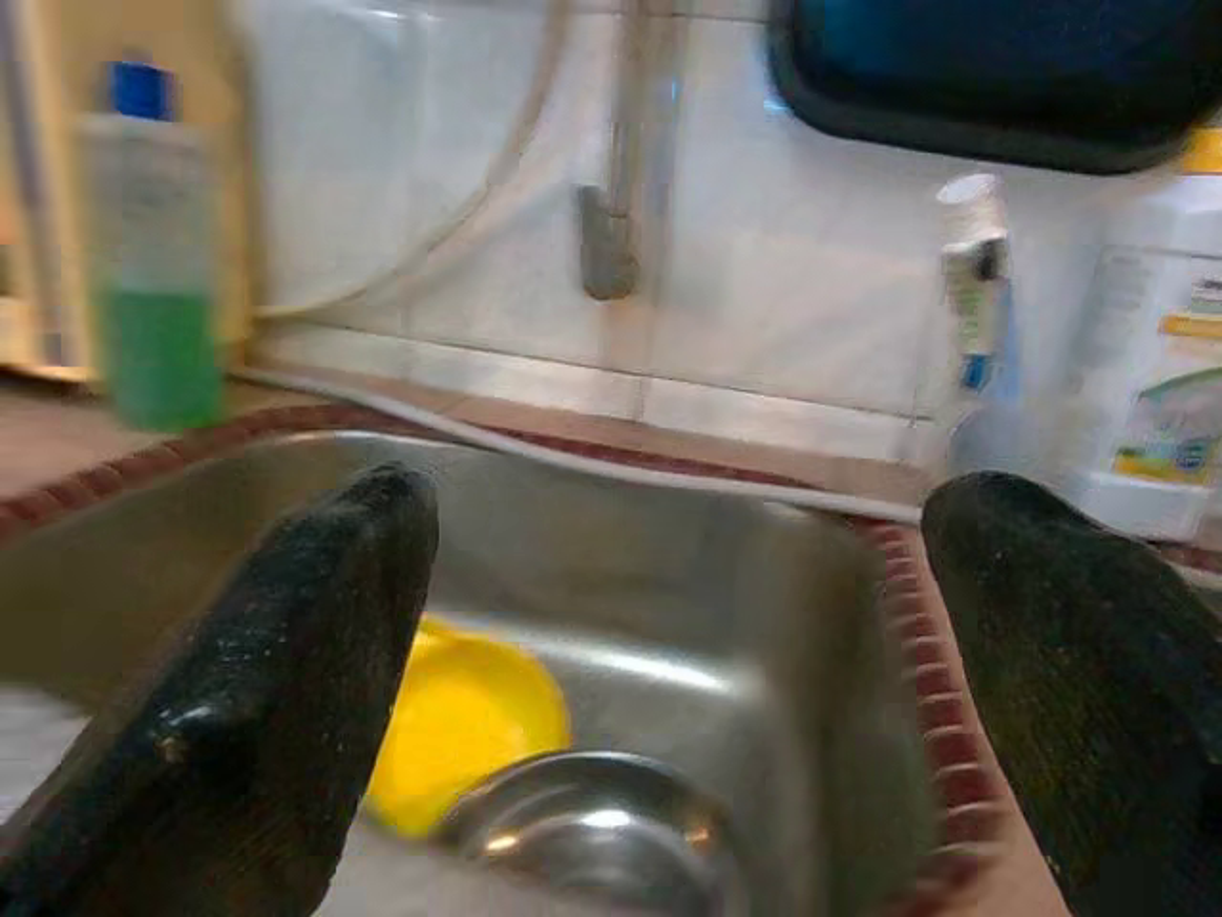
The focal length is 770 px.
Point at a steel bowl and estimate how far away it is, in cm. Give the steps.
Location: (590, 824)
Edges: (481, 783), (740, 869)
Apparent size = √((740 − 481)² + (869 − 783)²) = 273 px
Physical size ≈ 13.7 cm
Distance from the camera = focal length × physical size ÷ apparent size = 770 × 13.7 ÷ 273 = 38.6 cm
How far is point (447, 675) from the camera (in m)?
0.434
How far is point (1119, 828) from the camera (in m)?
0.065
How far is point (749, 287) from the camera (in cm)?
52.9
